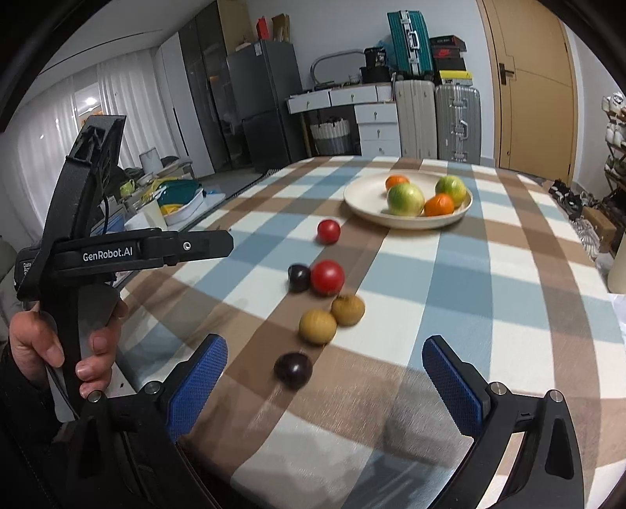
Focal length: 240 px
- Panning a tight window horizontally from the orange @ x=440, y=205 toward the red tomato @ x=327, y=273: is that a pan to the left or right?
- left
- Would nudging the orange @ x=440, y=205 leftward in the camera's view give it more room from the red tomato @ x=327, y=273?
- no
